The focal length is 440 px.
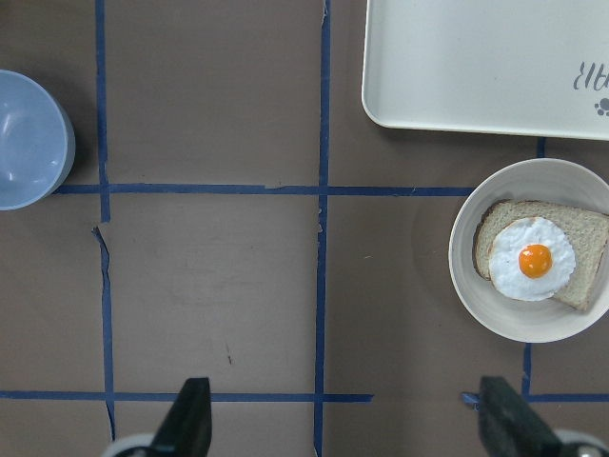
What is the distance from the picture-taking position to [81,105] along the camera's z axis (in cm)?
48.3

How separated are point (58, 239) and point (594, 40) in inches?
24.96

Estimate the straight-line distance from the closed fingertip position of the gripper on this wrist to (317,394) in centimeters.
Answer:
38.0

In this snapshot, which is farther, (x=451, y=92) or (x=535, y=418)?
(x=451, y=92)

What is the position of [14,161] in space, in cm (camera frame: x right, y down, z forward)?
(-32.3, -7.3, 48.1)

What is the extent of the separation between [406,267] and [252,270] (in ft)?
0.576

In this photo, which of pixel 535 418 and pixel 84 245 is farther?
pixel 84 245

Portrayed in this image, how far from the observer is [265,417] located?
0.517 m

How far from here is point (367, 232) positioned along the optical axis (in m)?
0.498

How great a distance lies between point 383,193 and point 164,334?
11.72 inches

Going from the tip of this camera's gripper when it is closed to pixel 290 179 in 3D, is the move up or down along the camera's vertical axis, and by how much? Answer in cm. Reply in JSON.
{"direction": "up", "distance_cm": 11.2}

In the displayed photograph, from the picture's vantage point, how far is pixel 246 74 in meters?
0.481

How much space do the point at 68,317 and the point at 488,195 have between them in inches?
19.40

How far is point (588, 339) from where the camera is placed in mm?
511

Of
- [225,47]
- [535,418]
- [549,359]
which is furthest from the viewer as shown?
[549,359]

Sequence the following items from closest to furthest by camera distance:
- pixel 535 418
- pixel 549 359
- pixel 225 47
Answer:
pixel 535 418 → pixel 225 47 → pixel 549 359

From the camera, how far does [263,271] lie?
50.1 centimetres

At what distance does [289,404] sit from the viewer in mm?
516

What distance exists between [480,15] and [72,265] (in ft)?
1.736

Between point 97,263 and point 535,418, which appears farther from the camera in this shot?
point 97,263

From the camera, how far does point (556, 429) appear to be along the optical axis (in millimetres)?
521

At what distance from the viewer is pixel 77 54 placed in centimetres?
47.8

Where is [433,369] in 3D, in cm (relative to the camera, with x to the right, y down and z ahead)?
(14.5, 16.6, 51.3)

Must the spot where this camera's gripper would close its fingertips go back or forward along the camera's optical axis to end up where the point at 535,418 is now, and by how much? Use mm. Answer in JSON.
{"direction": "back", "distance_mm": 43}

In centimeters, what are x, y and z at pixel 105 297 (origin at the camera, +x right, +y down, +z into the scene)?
(-23.3, 8.0, 50.3)

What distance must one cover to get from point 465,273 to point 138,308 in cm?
37.2

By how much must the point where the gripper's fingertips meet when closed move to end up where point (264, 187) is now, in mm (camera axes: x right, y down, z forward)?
(-62, -104, 332)
